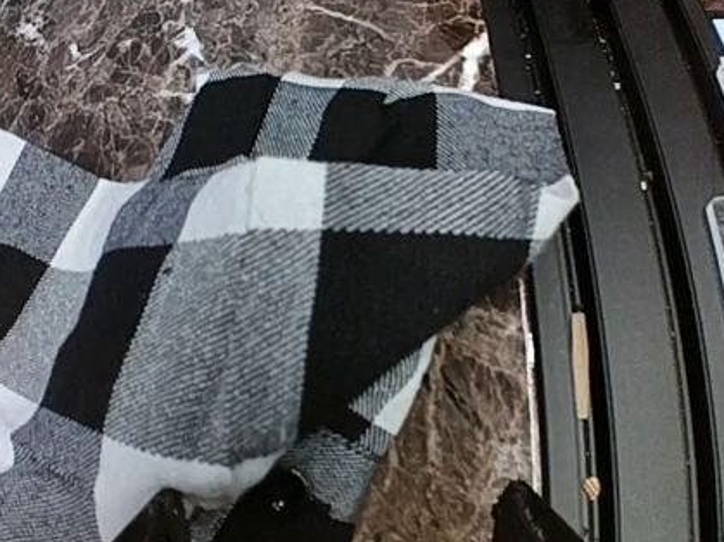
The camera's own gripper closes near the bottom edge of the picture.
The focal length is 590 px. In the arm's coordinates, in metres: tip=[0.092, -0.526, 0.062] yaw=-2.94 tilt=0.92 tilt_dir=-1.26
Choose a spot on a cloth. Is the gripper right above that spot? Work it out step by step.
Cloth: at (35, 342)
Spot straight below the gripper: (365, 510)
Error right in the image ≈ -0.087 m
Error up in the image ≈ 0.039 m
Image right, in the arm's axes = (cos(yaw), sin(yaw)) = (cos(-2.94), sin(-2.94)) = (-0.980, -0.200)
Image up, in the arm's axes = (-sin(yaw), cos(yaw)) = (0.200, -0.980)
Move = error right × image right + error up × image up = -0.087 × (-0.980, -0.200) + 0.039 × (0.200, -0.980) = (0.093, -0.021) m
Target = tip + move = (0.092, -0.526) + (0.093, -0.021) = (0.185, -0.547) m
Distance to move = √(0.093² + (-0.021)²) = 0.095 m
Lined up (within 0.02 m)? 0.095 ≥ 0.02, so no
